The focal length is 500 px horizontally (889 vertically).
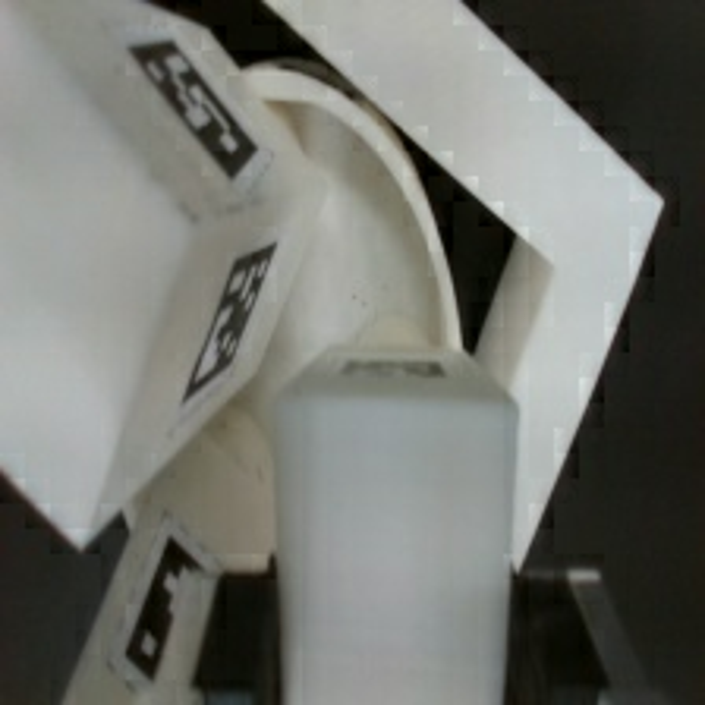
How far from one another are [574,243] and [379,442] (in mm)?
78

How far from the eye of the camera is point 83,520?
7.6 centimetres

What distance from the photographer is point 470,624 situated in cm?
7.8

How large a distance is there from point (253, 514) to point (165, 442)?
57 mm

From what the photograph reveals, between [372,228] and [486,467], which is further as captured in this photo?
[372,228]

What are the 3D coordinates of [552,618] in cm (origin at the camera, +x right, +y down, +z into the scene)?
(3.0, 2.4, 7.7)

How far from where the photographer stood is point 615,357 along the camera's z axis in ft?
0.548

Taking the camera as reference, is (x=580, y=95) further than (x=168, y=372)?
Yes

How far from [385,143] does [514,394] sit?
0.053 metres

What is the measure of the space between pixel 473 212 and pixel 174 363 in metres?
0.104

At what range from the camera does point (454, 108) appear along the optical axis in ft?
0.396

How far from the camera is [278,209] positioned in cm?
9.8

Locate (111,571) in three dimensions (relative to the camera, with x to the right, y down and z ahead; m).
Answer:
(-0.092, 0.047, 0.186)

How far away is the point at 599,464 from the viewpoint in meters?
0.175

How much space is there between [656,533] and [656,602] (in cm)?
1.8

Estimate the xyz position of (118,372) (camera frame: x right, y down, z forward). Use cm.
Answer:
(-3.4, 0.2, 7.1)

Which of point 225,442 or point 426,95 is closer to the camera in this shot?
point 426,95

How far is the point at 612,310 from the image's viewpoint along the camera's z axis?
0.132m

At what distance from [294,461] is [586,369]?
93 millimetres

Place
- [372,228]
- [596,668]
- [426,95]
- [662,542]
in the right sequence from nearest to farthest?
[596,668] → [426,95] → [372,228] → [662,542]

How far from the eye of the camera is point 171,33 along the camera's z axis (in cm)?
9.7

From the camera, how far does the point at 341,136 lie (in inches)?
5.46

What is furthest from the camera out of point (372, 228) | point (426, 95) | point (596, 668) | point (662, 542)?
point (662, 542)
